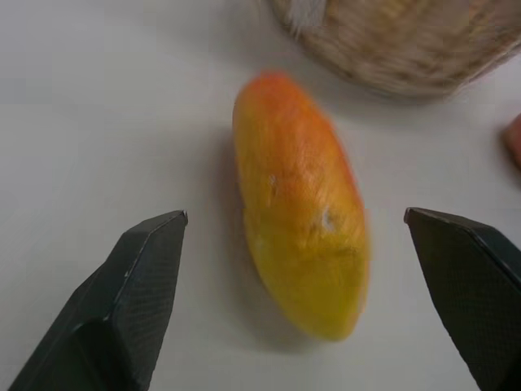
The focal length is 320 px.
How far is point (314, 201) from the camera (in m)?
0.115
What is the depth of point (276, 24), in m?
0.233
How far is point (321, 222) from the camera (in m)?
0.113
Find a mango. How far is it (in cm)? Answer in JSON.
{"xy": [304, 219], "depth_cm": 11.3}
